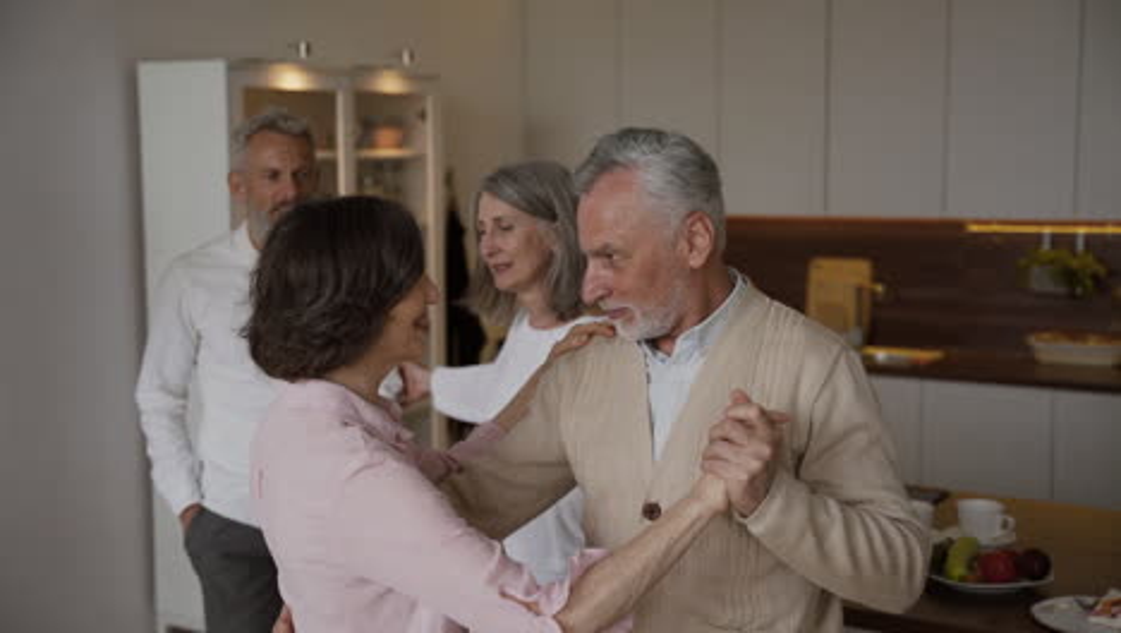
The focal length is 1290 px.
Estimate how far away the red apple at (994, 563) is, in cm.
266.6
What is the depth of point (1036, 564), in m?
2.678
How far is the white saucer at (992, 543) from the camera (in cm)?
296.8
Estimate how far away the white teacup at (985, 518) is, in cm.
296.5
